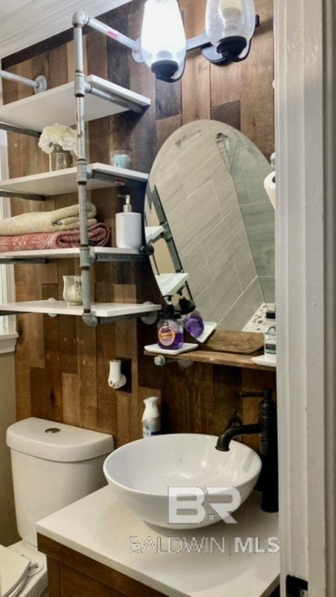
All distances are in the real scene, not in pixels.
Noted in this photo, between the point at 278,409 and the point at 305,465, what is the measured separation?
80 millimetres

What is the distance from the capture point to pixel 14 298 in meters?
2.02

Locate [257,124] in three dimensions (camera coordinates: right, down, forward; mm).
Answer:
(249, -485, 1310)

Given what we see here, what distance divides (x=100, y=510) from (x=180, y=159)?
41.6 inches

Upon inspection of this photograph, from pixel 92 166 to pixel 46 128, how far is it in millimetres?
375

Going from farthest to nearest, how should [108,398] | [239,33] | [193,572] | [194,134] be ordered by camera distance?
1. [108,398]
2. [194,134]
3. [239,33]
4. [193,572]

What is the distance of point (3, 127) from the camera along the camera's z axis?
173 cm

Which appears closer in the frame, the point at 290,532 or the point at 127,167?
the point at 290,532

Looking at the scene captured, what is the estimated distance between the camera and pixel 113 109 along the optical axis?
5.17ft

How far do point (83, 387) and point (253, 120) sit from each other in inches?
44.0

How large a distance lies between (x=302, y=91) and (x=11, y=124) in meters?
1.43

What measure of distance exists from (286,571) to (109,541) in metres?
0.61

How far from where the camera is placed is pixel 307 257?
61 cm

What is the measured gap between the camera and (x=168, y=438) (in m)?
1.43

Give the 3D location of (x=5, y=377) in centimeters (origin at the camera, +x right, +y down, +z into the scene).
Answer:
(-69, 34, 201)

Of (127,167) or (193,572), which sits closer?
(193,572)

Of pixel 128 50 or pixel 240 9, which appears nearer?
pixel 240 9

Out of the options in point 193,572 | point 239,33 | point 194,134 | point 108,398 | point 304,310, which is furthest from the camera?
point 108,398

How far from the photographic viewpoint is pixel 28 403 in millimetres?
2006

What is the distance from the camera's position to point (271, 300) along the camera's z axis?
4.36ft

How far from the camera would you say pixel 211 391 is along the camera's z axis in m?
1.46

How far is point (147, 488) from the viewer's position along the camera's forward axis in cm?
128

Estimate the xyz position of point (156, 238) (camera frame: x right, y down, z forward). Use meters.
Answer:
(-0.04, -0.20, 1.54)
